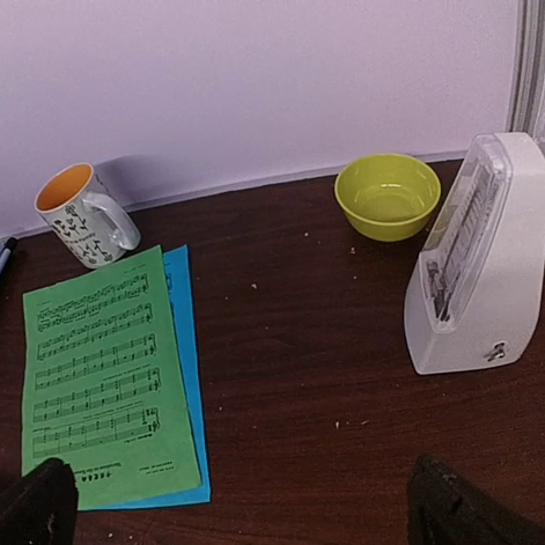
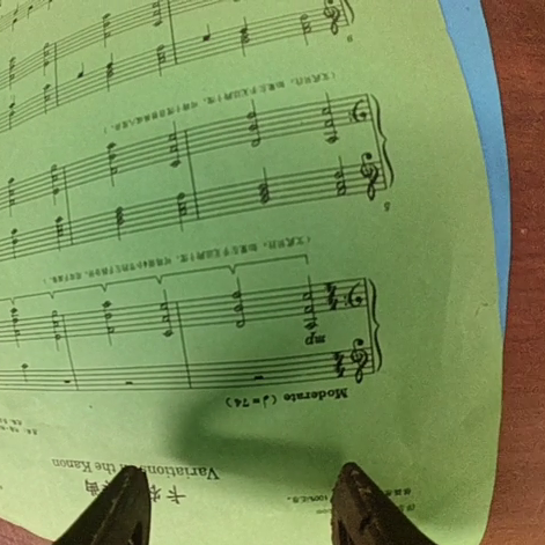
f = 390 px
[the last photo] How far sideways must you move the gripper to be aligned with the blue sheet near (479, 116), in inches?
Right 2.3 inches.
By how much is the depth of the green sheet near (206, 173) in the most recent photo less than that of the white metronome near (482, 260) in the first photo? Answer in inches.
4.4 inches.
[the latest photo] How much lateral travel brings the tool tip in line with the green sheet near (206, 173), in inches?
Left 0.3 inches.
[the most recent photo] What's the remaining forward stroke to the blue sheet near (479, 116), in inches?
0.9 inches.
